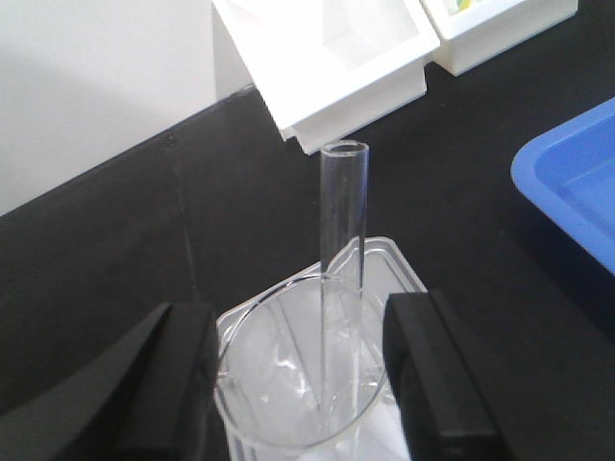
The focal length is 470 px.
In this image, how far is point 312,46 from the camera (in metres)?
0.593

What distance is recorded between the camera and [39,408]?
0.072 m

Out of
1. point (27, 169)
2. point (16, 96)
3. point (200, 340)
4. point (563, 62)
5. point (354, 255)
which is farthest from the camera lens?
point (27, 169)

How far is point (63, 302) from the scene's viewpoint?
0.443 metres

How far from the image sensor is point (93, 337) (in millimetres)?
395

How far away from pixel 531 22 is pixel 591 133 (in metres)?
0.179

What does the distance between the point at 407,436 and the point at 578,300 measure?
22.0 cm

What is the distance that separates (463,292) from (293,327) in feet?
0.433

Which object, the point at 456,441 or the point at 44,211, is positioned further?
the point at 44,211

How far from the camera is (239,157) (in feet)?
1.643

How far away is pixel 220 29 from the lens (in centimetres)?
56.8

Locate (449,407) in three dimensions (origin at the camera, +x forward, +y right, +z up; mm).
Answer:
(77, 25, -32)

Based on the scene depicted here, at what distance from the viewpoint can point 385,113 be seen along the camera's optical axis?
451 millimetres

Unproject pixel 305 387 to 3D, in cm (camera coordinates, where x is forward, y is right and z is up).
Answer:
(23.0, 0.4, -8.7)

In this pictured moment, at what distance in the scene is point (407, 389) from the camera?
90 mm

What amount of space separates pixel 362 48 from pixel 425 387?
49.9cm

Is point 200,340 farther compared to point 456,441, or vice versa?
point 200,340

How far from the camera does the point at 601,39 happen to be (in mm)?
409

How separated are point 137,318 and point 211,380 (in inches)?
12.15

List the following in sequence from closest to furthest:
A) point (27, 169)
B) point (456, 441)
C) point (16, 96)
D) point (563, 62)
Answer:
point (456, 441)
point (563, 62)
point (16, 96)
point (27, 169)

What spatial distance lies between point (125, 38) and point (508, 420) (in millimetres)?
574

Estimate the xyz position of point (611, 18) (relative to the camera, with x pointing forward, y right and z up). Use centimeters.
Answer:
(42.3, 28.1, 16.9)
